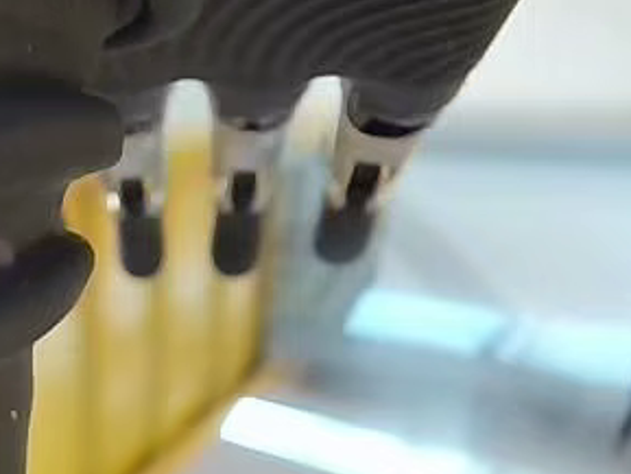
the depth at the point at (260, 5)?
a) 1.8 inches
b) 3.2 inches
b) 3.2 inches
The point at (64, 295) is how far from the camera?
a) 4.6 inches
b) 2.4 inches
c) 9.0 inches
b) 2.4 inches
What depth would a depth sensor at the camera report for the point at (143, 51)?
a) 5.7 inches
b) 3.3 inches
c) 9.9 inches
b) 3.3 inches
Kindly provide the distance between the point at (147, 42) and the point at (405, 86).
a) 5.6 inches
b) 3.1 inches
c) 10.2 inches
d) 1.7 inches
d) 1.7 inches
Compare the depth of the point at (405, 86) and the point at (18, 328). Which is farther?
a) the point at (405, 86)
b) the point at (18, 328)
a) the point at (405, 86)
